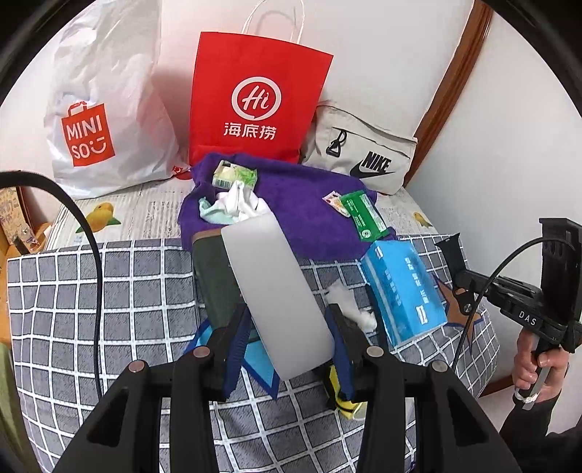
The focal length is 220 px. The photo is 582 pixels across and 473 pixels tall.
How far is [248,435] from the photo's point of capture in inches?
6.54

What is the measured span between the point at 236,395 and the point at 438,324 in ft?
0.916

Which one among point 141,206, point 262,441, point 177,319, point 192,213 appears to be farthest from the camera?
point 141,206

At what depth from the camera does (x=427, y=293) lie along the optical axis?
10.95 inches

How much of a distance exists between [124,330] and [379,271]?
35.1cm

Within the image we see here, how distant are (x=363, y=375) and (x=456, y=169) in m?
0.793

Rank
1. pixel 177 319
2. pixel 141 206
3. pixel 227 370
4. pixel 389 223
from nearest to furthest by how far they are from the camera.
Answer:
1. pixel 227 370
2. pixel 177 319
3. pixel 141 206
4. pixel 389 223

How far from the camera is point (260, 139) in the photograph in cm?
38.4

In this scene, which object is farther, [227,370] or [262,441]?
[262,441]

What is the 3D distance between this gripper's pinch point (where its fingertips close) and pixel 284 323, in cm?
3.6

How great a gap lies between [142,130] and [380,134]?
50.0 cm

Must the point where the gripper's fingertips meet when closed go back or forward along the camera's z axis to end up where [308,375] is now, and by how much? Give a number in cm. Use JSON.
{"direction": "forward", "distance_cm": 9.7}

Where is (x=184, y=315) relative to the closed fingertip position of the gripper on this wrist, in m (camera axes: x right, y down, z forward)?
(-0.116, 0.036, 0.097)

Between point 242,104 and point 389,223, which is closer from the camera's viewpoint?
point 242,104

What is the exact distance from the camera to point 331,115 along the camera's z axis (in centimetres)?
41.1

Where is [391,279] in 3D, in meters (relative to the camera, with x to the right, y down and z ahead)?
(0.147, 0.038, 0.289)

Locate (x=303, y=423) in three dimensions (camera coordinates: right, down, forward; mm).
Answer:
(17, 184, 189)

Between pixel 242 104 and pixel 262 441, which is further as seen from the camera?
pixel 242 104

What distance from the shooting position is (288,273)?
10.5 cm

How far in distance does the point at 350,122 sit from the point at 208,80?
0.306 meters

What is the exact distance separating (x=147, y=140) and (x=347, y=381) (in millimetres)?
373

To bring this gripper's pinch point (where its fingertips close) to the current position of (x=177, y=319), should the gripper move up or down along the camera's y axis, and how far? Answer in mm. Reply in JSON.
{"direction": "down", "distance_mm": 40}

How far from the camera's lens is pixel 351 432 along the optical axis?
0.192m

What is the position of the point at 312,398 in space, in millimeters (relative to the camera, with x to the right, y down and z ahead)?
(29, 162, 210)

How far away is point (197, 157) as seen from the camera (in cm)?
38.3

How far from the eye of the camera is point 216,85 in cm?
27.9

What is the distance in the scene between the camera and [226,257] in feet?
0.734
